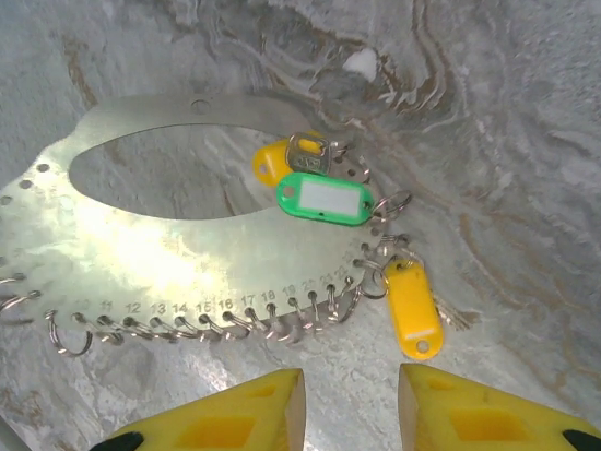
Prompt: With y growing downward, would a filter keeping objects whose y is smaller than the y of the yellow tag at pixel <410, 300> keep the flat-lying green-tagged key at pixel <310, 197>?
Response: Yes

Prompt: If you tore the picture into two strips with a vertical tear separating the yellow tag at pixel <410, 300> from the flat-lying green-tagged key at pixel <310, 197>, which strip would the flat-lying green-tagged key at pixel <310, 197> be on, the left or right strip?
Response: Left

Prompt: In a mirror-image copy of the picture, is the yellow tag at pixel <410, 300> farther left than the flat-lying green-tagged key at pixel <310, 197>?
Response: Yes

